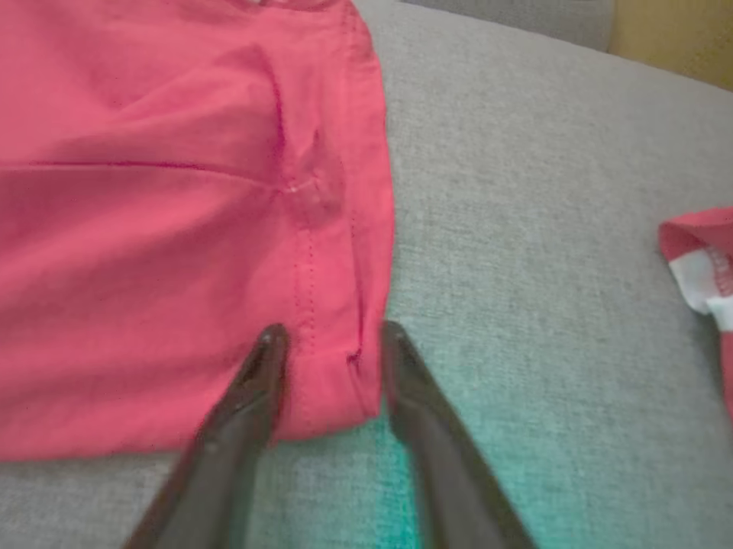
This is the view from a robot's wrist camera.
camera range to the surface at (139, 491) = 77 mm.
camera range to the surface at (244, 38) = 149 mm.
camera range to the surface at (665, 425) = 114 mm.
camera range to the surface at (69, 69) = 124 mm.
